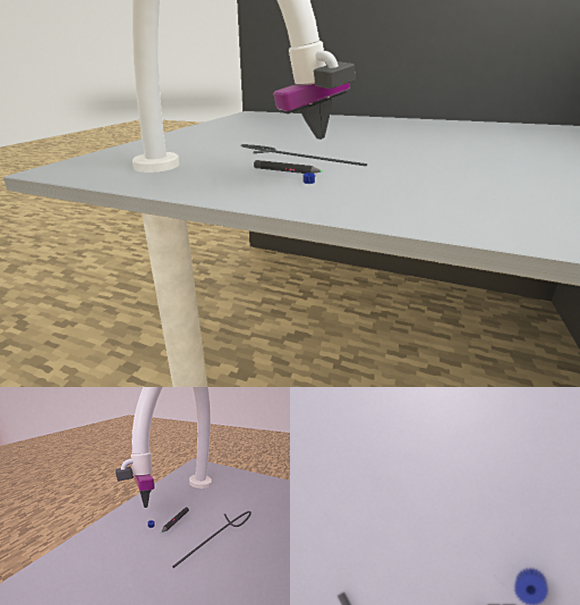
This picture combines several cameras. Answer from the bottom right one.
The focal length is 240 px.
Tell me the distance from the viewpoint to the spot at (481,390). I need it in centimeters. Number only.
16.9
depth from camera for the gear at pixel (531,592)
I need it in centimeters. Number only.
14.7
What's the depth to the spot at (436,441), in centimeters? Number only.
18.2
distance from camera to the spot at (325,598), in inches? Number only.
8.9
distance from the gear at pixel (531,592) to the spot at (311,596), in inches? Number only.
7.7
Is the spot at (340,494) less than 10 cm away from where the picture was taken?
no
